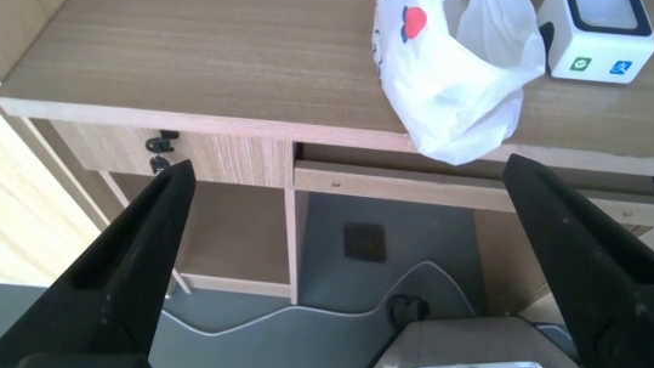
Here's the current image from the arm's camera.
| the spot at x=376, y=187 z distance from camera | 529 millimeters |
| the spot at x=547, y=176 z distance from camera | 116 millimeters |
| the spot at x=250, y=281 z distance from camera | 921 millimeters |
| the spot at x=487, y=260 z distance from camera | 1056 millimeters |
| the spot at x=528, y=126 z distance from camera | 437 millimeters |
